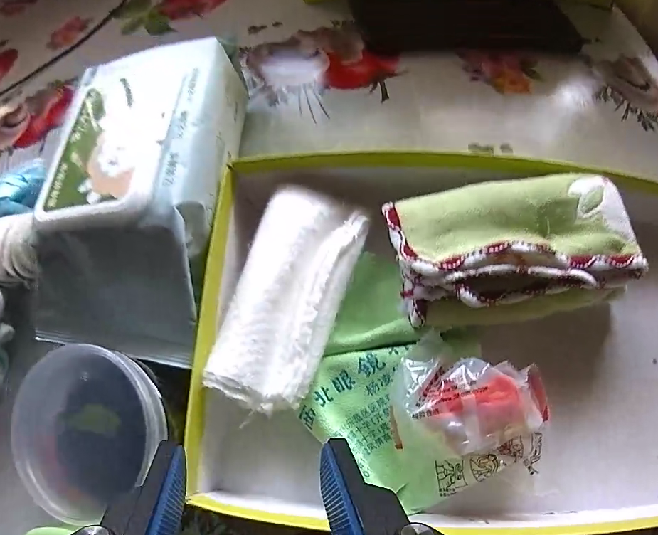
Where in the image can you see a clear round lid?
(86, 425)

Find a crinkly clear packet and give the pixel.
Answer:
[479,410]

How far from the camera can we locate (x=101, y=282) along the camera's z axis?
0.171m

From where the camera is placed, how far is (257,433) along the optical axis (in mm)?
174

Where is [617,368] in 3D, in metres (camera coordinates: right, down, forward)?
(0.140, 0.040, 0.172)

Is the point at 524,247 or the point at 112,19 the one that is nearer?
the point at 524,247

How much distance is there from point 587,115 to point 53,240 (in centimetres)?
30.4

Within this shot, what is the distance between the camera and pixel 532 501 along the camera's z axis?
15.5 centimetres

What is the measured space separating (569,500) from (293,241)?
0.169m

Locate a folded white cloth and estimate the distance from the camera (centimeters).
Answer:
[286,303], 17.1 centimeters

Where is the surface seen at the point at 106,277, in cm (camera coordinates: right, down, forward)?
(-9.4, 0.2, 16.9)

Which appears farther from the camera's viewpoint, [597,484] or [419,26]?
[419,26]

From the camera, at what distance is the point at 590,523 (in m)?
0.132

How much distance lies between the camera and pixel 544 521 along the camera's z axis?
0.143 metres

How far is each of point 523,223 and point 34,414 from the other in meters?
0.213

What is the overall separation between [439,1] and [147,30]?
0.232 metres

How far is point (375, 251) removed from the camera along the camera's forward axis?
199 mm

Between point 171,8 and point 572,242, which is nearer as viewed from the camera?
point 572,242

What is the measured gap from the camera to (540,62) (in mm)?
251

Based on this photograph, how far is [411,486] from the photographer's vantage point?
0.158 metres
